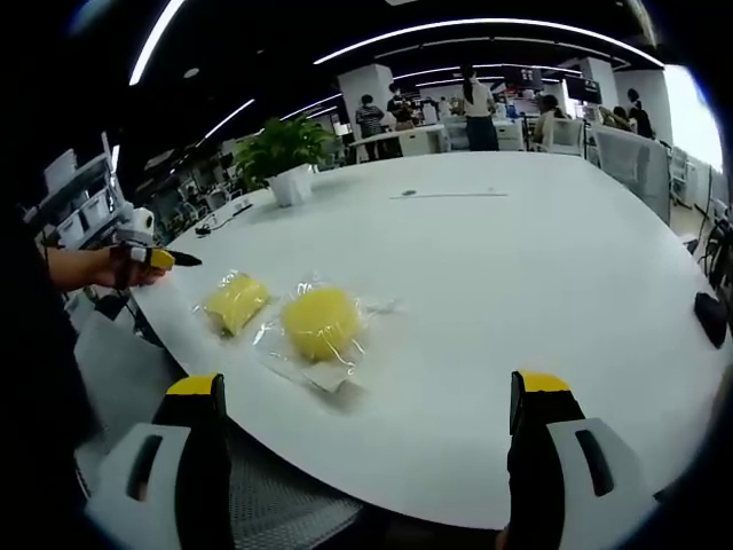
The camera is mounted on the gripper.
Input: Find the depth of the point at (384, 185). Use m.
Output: 0.727 meters or so.
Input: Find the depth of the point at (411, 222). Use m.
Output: 0.453 meters or so.
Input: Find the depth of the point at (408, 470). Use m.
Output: 0.131 meters or so.
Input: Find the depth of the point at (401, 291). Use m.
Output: 0.301 meters or so.
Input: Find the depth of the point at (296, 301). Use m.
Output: 0.270 meters or so.
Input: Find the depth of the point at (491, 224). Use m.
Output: 0.378 meters or so.
